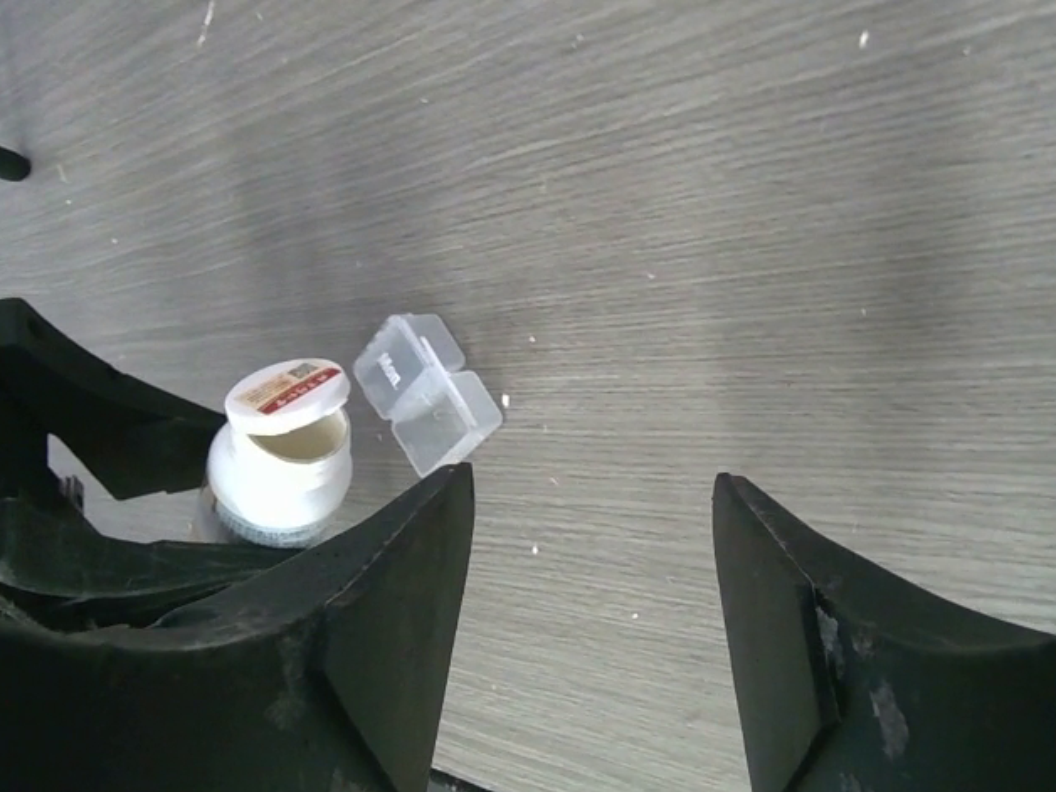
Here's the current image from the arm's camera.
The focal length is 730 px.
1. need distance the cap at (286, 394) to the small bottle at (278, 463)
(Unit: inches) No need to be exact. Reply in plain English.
The distance from the cap at (286, 394) to the small bottle at (278, 463) is 1 in.
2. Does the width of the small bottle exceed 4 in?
No.
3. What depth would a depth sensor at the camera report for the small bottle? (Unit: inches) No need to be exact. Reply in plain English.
The camera is separated from the small bottle by 9 in.
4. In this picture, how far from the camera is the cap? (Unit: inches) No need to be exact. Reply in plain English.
From the viewpoint of this photo, the cap is 9 in away.
